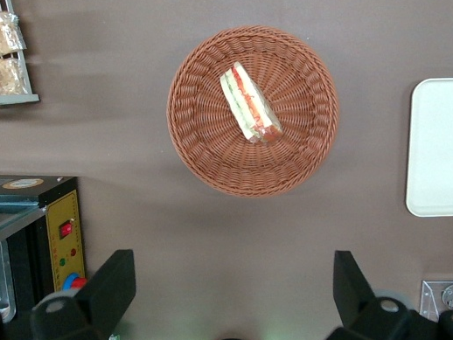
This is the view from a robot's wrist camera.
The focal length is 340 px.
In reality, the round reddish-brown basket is 291 mm wide.
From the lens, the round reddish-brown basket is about 607 mm away.
